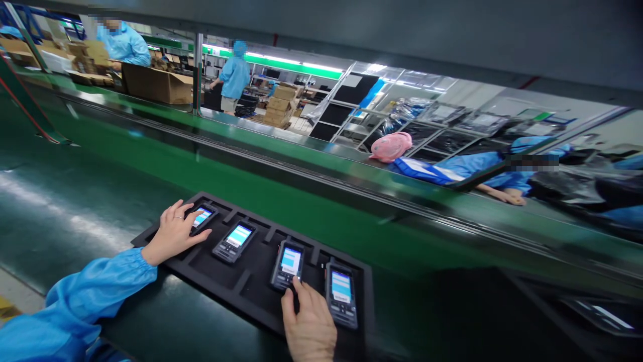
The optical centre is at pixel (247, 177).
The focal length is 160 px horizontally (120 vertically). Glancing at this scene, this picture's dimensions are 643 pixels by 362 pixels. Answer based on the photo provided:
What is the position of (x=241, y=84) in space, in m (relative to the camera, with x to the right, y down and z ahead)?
(-0.086, -1.867, 2.418)

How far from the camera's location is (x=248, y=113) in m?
3.73

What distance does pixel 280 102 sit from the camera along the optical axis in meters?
2.85

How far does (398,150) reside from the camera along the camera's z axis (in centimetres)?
113.4

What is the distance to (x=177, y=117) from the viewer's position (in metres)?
1.48

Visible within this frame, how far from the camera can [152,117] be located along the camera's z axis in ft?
5.58

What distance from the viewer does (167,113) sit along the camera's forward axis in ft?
4.93

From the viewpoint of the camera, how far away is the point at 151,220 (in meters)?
0.45

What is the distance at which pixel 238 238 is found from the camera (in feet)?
1.20

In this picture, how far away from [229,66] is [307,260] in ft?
9.47

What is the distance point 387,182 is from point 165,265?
157.2 cm

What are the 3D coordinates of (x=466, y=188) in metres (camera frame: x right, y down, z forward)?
(1.412, 0.094, 1.019)

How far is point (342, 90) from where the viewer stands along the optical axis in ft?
8.37

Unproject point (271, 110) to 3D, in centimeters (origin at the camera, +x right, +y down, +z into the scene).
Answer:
(48.8, -175.2, 316.0)

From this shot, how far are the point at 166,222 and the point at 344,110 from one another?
11.661 ft
